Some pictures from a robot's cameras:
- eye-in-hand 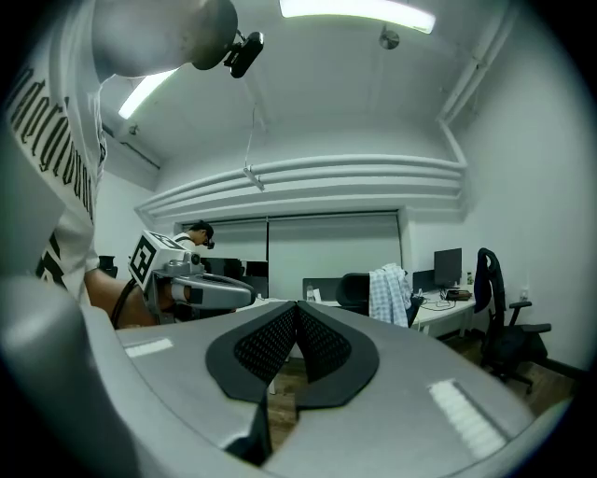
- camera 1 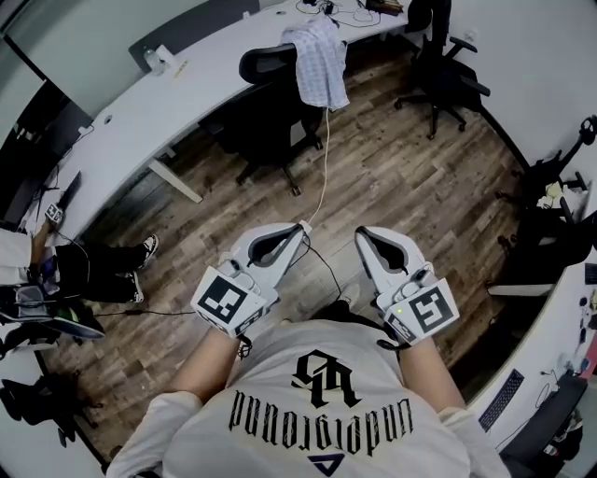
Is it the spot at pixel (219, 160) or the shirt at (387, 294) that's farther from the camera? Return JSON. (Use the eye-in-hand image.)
{"result": "spot at pixel (219, 160)"}

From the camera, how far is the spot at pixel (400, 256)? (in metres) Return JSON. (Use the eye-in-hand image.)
{"result_m": 1.57}

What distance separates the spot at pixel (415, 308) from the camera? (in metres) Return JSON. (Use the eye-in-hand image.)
{"result_m": 0.54}

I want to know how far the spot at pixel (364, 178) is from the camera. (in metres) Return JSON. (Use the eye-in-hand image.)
{"result_m": 1.50}

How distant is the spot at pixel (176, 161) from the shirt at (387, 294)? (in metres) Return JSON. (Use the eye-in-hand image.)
{"result_m": 3.75}

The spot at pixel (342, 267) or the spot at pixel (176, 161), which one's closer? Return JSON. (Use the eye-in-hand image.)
{"result": "spot at pixel (342, 267)"}

